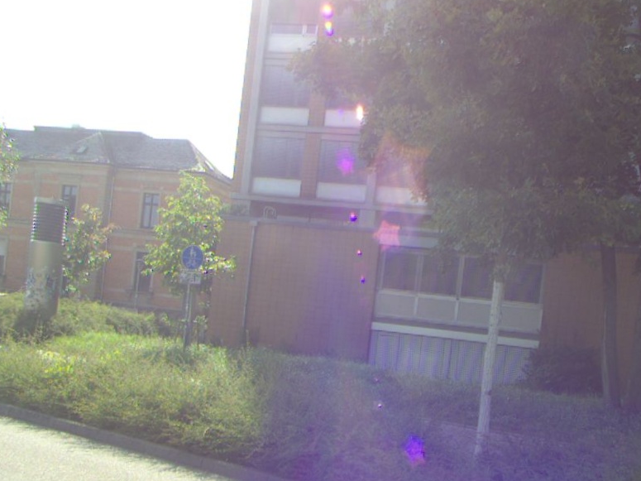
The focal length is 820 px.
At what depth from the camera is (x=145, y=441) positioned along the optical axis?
9674mm

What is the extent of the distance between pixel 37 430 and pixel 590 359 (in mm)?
19350

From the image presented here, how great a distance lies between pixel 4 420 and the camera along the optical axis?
10.9 m

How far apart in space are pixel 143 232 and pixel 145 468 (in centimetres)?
5145

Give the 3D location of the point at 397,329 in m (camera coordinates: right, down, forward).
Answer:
(2.69, 2.94, 28.02)

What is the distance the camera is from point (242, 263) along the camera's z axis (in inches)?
1195

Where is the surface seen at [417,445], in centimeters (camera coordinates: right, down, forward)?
(92, 186, 752)

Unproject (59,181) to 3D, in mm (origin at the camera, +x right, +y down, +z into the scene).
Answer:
(-18657, -3878, 60910)

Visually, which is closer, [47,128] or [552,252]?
[552,252]

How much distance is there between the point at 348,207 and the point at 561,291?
17322 millimetres

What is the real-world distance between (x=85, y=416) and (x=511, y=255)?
19.9 feet

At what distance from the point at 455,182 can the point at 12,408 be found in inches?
282

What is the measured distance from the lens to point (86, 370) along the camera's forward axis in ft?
37.0

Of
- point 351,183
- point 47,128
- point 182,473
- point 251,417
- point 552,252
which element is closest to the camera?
point 552,252

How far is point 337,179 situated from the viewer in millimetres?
42724

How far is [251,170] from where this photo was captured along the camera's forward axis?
144 feet

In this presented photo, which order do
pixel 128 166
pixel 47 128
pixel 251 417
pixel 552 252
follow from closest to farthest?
pixel 552 252 < pixel 251 417 < pixel 128 166 < pixel 47 128

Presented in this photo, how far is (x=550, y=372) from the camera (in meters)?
24.1

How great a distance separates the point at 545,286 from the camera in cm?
2647

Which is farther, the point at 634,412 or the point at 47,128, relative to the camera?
the point at 47,128

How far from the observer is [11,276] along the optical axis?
6212 centimetres

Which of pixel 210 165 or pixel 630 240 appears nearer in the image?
pixel 630 240

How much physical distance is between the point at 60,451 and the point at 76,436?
1.30 meters
